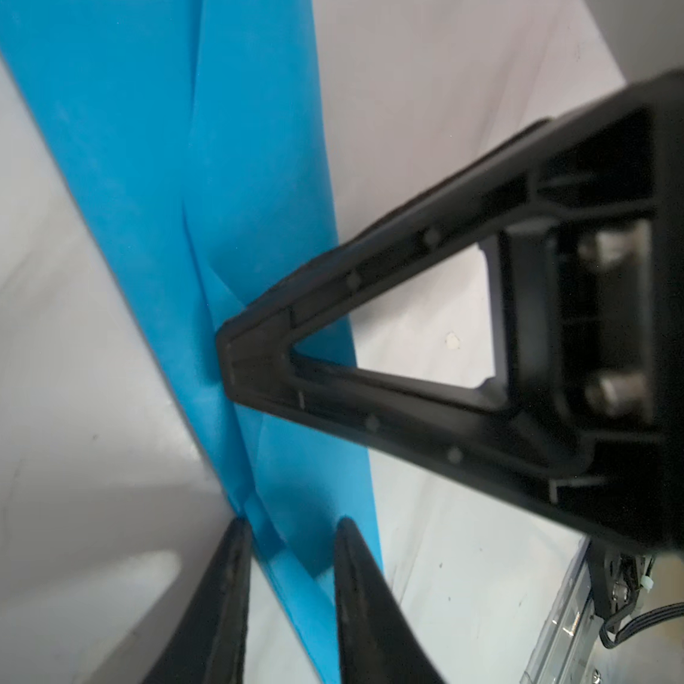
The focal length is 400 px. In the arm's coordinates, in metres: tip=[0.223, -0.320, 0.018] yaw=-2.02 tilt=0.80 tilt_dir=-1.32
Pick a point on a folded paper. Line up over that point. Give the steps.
Folded paper: at (159, 152)
Going straight down, the gripper lands at: (264, 530)
Error right in the picture ≈ -0.027 m
Error up in the picture ≈ 0.082 m
Picture right, in the arm's axes = (cos(yaw), sin(yaw)) = (cos(-2.02), sin(-2.02)) = (-0.434, -0.901)
Picture up, in the arm's axes = (-sin(yaw), cos(yaw)) = (0.901, -0.434)
Move = error right × picture right + error up × picture up = -0.027 × (-0.434, -0.901) + 0.082 × (0.901, -0.434) = (0.086, -0.011) m
Target = tip + move = (0.223, -0.320) + (0.086, -0.011) = (0.309, -0.331) m
Distance to move = √(0.086² + (-0.011)²) = 0.087 m
Already lined up (within 0.02 m)? 0.087 ≥ 0.02, so no
